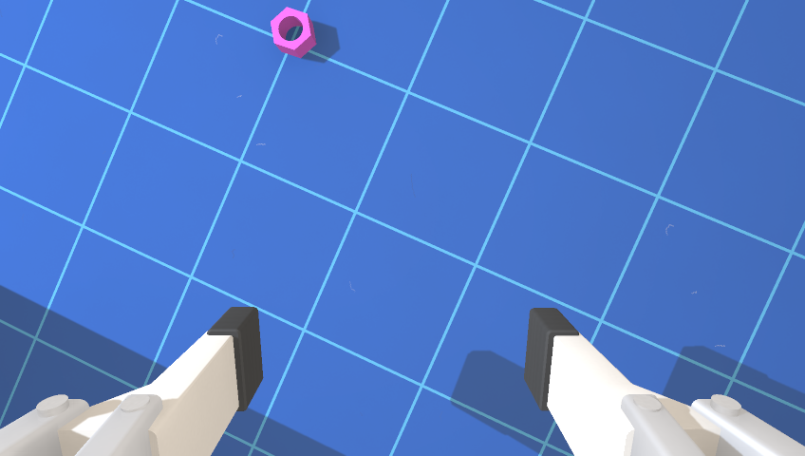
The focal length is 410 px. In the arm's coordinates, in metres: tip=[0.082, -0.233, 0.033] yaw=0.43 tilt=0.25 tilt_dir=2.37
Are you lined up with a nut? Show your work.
Nut: pixel (289, 23)
Spot straight below the gripper: (405, 311)
Offset right in the image ≈ -0.051 m
Offset up in the image ≈ 0.124 m
Image right, in the arm's axes = (cos(yaw), sin(yaw)) = (cos(0.43), sin(0.43)) = (0.909, 0.417)
Image up, in the arm's axes = (-sin(yaw), cos(yaw)) = (-0.417, 0.909)
Move = offset right × image right + offset up × image up = -0.051 × (0.909, 0.417) + 0.124 × (-0.417, 0.909) = (-0.098, 0.091) m
Target = tip + move = (0.082, -0.233) + (-0.098, 0.091) = (-0.016, -0.142) m
Length of the move = √((-0.098)² + 0.091²) = 0.134 m
Lined up (within 0.02 m)? 0.134 ≥ 0.02, so no
